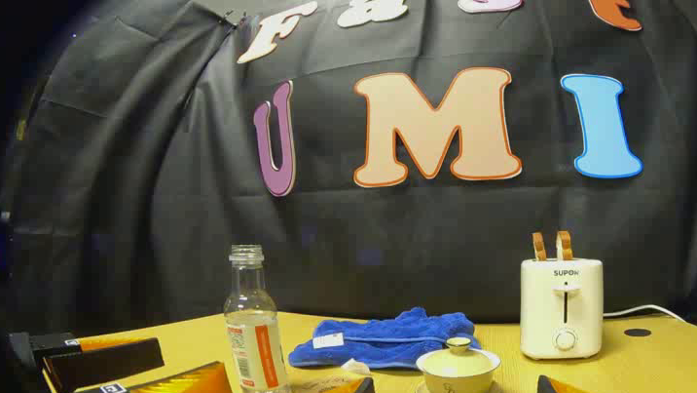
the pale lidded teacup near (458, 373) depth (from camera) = 23.5 cm
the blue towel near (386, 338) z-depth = 43.0 cm
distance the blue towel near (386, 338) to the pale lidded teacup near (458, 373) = 20.8 cm
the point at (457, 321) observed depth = 43.5 cm
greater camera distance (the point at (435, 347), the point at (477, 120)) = the point at (477, 120)
